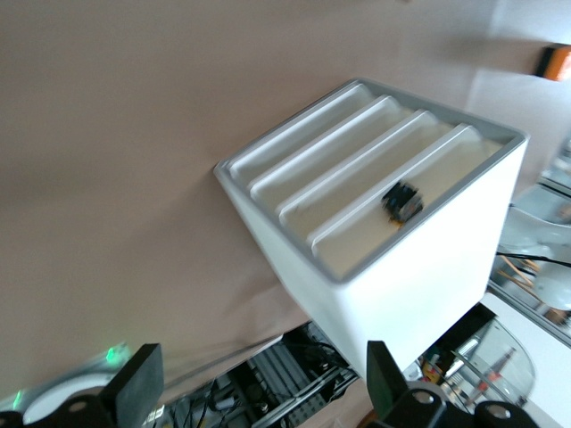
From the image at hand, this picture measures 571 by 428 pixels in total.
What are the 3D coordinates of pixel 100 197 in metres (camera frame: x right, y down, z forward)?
(-0.238, -0.026, 0.435)

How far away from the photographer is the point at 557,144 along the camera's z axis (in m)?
1.276

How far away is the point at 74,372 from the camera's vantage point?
55.2 centimetres

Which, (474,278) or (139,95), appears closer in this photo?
(139,95)

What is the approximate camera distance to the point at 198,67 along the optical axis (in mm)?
420

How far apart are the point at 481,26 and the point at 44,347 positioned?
94.7cm

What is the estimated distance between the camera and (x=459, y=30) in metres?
0.648

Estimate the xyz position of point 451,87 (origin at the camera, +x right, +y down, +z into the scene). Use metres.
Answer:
(0.345, -0.276, 0.729)

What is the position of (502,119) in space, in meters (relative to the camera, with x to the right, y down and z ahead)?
(0.585, -0.268, 0.935)

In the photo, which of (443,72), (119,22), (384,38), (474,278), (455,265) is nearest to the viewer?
(119,22)

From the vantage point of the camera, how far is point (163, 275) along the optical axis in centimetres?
55.5

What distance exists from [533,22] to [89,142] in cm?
93.3

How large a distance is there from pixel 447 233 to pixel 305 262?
0.158 meters

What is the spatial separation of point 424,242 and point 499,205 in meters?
0.145

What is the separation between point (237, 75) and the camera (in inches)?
17.86

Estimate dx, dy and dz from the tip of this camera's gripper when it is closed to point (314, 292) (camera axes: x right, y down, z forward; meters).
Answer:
(0.041, 0.024, 0.236)

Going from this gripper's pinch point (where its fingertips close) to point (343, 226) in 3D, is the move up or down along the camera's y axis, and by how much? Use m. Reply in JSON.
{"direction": "up", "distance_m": 0.052}

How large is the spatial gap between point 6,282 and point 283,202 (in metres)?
0.355

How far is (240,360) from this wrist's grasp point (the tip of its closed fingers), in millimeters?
715

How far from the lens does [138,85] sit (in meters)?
0.394

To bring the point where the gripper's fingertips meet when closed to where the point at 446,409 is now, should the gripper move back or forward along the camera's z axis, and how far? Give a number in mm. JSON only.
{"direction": "back", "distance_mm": 64}

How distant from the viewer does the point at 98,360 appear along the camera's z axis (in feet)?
1.865

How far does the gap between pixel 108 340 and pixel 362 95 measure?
56.4cm

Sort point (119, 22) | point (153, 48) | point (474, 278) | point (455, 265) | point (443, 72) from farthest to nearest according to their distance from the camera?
point (443, 72) > point (474, 278) > point (455, 265) > point (153, 48) > point (119, 22)

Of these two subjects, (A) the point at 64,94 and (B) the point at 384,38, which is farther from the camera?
(B) the point at 384,38

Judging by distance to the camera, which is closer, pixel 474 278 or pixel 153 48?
pixel 153 48

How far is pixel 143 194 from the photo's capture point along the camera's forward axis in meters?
0.465
